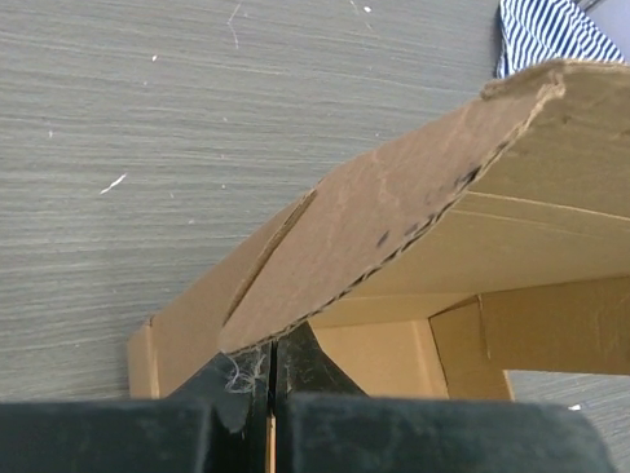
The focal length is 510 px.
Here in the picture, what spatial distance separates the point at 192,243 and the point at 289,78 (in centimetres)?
19.7

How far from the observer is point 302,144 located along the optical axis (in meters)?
0.45

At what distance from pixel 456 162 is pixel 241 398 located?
52 mm

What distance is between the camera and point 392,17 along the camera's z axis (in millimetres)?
580

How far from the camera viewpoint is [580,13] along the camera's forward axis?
74.8cm

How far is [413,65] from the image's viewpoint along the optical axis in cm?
56.6

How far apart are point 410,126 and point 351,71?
0.267 feet

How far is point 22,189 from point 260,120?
0.20 metres

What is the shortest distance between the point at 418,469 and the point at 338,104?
480mm

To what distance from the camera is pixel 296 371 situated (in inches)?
3.74

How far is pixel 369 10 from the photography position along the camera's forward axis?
56.5 centimetres

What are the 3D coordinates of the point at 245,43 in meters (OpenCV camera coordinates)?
(-0.064, -0.177, 0.465)

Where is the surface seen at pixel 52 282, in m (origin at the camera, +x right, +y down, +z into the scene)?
(-0.169, 0.030, 0.313)

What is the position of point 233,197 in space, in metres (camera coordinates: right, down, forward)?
(-0.065, -0.031, 0.399)

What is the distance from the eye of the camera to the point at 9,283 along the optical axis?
0.30 metres

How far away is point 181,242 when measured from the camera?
0.36 meters

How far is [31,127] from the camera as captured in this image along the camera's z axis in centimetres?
34.4

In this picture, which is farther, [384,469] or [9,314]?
[9,314]

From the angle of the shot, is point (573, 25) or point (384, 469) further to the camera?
point (573, 25)

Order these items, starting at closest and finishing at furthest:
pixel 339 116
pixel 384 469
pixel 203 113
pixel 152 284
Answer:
pixel 384 469, pixel 152 284, pixel 203 113, pixel 339 116

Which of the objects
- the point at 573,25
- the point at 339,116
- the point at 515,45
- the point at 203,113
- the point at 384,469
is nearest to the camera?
the point at 384,469

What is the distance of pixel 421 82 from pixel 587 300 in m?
0.33
